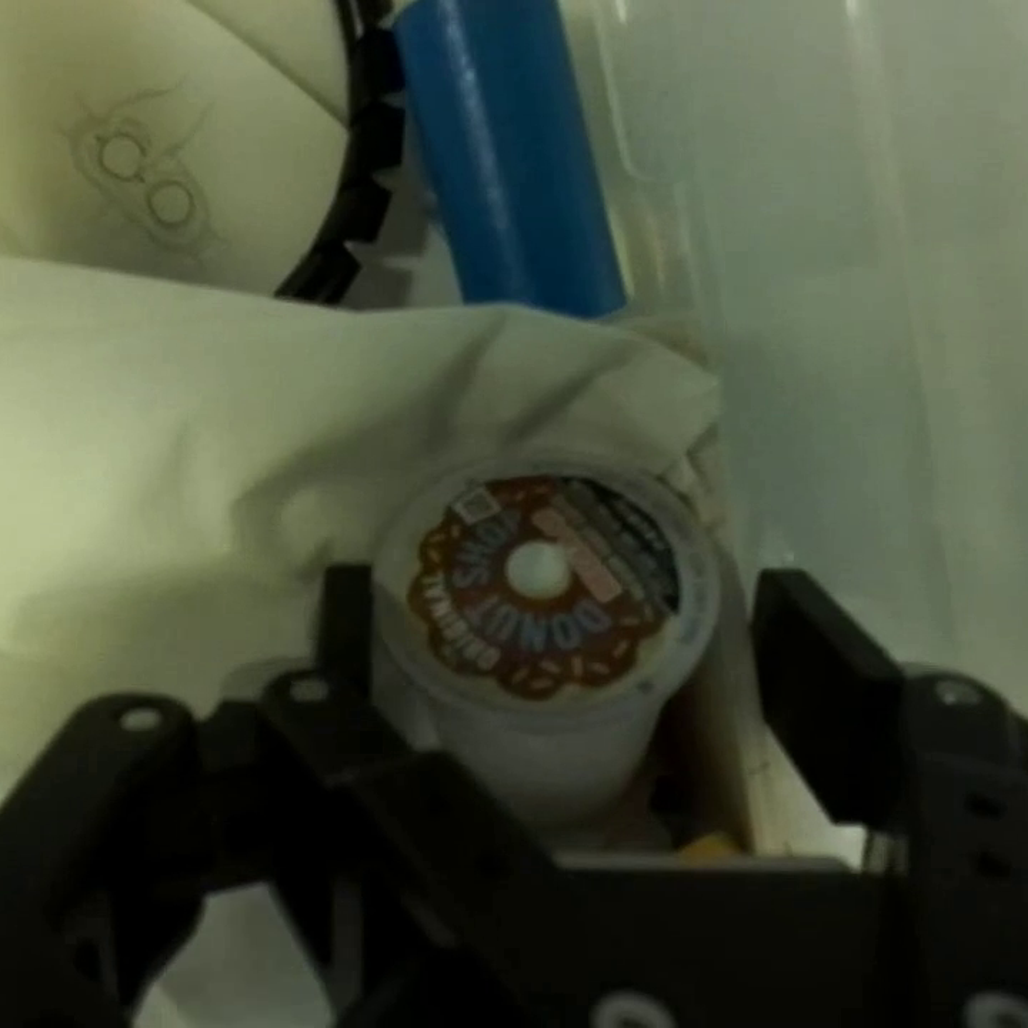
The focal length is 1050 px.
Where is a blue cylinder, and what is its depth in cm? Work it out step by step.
Pixel: (509, 156)
Edges: (424, 179), (589, 139)
Size in pixels = sqrt((589 - 424)**2 + (179 - 139)**2) = 170 px
Physical size ~ 3.0 cm
Distance from the camera = focal length * physical size / size in pixels = 1050 * 3.0 / 170 = 18.5 cm
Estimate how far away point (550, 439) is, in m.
0.16
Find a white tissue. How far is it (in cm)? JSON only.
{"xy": [90, 456], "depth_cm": 13.9}
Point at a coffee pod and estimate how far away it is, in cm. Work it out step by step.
Pixel: (547, 614)
Edges: (404, 509), (667, 700)
Size in pixels = sqrt((667 - 404)**2 + (700 - 509)**2) = 325 px
Physical size ~ 4.7 cm
Distance from the camera = focal length * physical size / size in pixels = 1050 * 4.7 / 325 = 15.2 cm
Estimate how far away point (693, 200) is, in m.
0.21
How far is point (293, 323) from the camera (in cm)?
13.5
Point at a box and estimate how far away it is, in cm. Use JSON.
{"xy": [757, 798], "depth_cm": 15.8}
